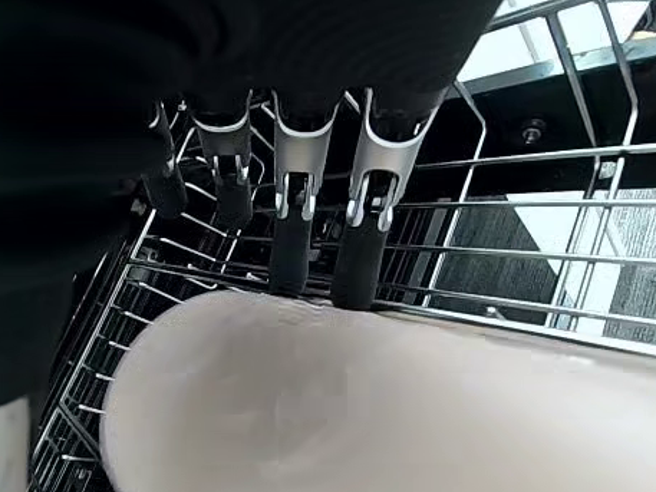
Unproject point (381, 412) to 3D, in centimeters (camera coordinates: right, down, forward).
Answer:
(0.9, 3.0, 8.2)

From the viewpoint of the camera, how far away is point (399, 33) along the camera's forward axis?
75mm

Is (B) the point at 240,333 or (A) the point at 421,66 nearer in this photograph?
(A) the point at 421,66

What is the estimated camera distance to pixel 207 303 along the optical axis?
119 mm

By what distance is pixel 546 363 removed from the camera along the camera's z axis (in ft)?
0.28

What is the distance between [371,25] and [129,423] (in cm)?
9.8

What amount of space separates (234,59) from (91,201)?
0.105ft

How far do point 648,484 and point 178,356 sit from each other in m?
0.09

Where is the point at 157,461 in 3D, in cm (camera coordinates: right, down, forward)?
(-3.9, 4.9, 9.5)

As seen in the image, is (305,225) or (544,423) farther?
(305,225)

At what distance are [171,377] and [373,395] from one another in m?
0.05

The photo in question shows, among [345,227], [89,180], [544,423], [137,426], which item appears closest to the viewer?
[89,180]

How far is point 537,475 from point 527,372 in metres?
0.02

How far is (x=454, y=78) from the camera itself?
0.296ft

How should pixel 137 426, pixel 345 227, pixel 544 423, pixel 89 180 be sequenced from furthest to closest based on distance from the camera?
pixel 345 227, pixel 137 426, pixel 544 423, pixel 89 180

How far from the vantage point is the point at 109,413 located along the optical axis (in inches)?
4.18

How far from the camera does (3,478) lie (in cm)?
5.9

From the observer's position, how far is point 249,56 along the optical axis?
7.3 cm

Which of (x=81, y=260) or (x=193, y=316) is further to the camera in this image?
(x=193, y=316)

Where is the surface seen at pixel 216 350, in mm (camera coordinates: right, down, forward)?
(-27, 26, 106)

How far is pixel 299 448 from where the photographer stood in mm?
82

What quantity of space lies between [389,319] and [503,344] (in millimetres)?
23

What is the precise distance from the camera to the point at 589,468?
0.07 meters
